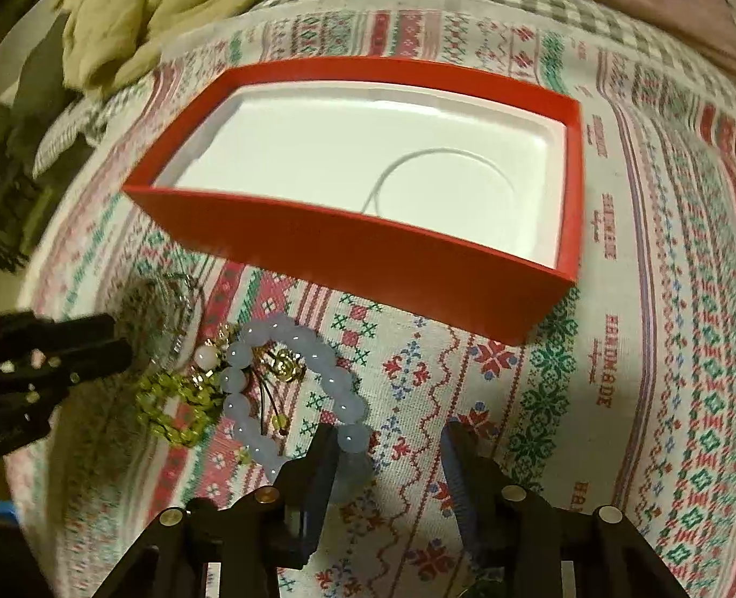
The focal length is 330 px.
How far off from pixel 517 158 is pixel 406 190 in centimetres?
4.5

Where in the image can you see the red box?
(390, 249)

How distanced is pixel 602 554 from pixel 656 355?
9.9cm

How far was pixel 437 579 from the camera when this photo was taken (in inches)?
3.35

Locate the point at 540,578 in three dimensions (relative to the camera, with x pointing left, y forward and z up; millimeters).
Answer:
(-31, 38, -49)

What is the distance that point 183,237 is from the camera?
0.443ft

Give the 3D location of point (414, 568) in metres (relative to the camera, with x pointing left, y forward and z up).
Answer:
(-0.015, 0.088, -0.095)

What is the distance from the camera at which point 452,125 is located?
0.384 feet

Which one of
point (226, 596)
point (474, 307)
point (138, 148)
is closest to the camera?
point (226, 596)

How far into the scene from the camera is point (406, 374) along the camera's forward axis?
118 millimetres

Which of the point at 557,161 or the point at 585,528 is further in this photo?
the point at 557,161

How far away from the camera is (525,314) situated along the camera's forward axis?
3.40 inches

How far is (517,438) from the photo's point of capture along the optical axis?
101 millimetres

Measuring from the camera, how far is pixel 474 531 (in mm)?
57

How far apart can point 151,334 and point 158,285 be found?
0.027 metres

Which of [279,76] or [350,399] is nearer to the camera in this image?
[350,399]

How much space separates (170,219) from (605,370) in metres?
0.185

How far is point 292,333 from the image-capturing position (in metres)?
0.130
